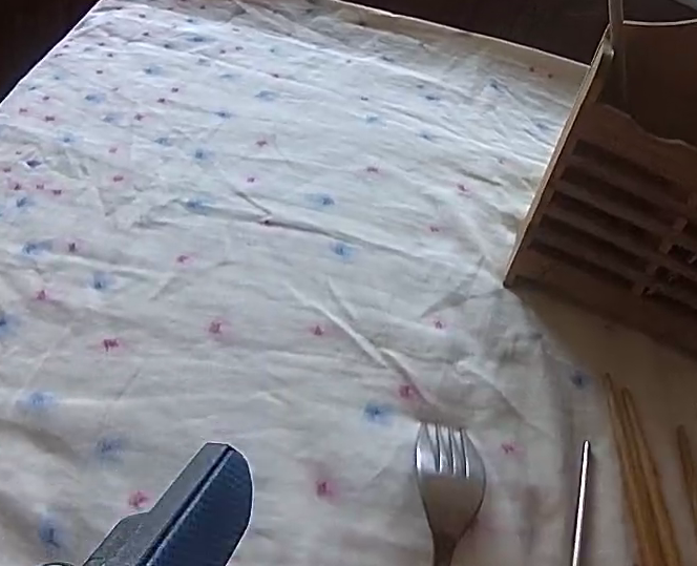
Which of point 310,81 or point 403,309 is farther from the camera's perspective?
point 310,81

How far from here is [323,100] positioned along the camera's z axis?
17.89 inches

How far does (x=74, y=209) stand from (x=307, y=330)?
141mm

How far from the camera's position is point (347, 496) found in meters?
0.236

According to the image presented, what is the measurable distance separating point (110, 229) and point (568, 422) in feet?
0.792

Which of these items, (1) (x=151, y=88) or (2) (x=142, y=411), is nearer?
(2) (x=142, y=411)

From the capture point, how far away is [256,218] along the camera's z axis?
1.125ft

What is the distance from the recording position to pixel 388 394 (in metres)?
0.277

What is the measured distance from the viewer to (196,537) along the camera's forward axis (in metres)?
0.094

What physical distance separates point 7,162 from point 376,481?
0.873 feet

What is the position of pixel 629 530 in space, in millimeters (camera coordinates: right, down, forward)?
(116, 107, 243)

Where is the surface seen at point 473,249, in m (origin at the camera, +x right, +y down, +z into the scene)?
(0.071, -0.019, 0.363)

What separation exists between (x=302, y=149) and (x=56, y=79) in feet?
0.617

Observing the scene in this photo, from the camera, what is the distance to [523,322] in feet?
1.069

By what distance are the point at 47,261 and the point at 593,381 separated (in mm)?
274

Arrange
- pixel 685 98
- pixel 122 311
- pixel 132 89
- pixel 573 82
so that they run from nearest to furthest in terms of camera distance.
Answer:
1. pixel 122 311
2. pixel 685 98
3. pixel 132 89
4. pixel 573 82

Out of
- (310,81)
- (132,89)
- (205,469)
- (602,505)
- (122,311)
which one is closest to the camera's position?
(205,469)

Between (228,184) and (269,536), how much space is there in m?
0.205

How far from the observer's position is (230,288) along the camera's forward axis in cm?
30.1

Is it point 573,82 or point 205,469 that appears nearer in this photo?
point 205,469

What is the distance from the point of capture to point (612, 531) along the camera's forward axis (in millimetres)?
241

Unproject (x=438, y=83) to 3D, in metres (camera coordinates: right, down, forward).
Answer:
(0.071, -0.165, 0.516)

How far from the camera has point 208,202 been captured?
34.5 centimetres
